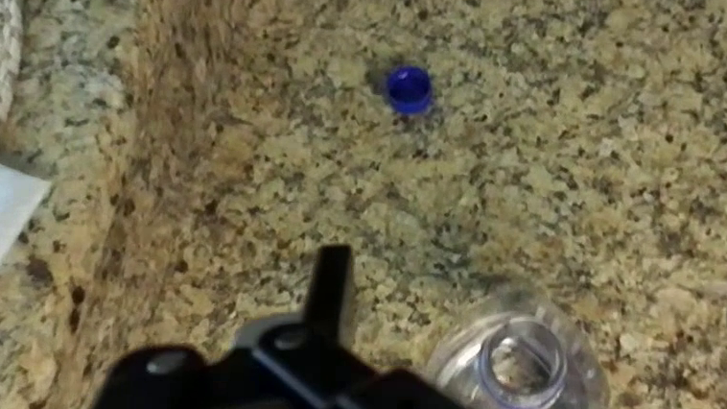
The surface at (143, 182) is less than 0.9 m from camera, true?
Yes
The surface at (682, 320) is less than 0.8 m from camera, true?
Yes
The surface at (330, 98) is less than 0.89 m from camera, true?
Yes
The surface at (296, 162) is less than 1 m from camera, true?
Yes
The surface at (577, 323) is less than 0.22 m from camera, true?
No
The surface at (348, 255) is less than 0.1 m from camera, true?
No
